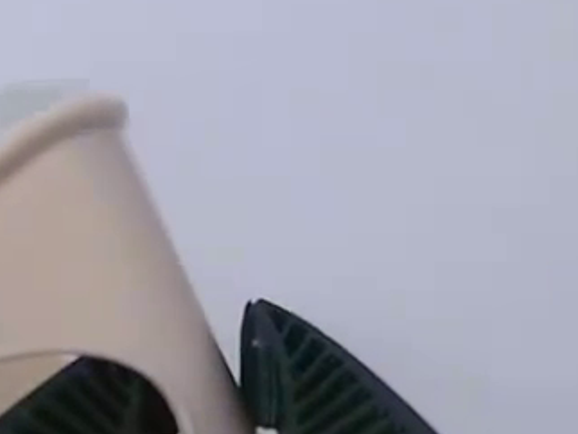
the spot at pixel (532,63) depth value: 56.0 centimetres
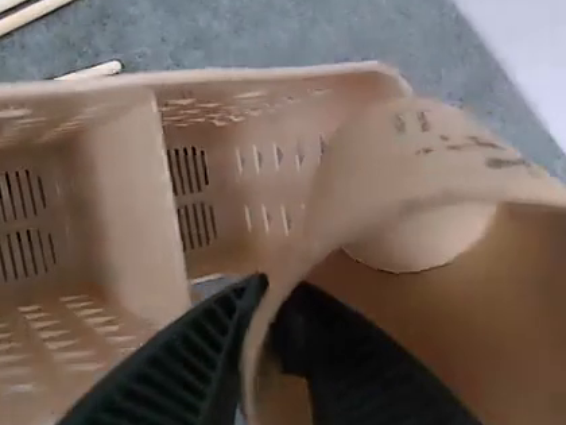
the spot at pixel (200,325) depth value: 11.2 centimetres
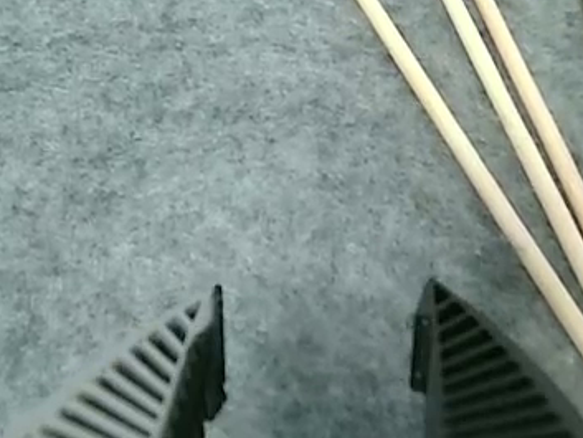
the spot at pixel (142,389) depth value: 10.3 centimetres
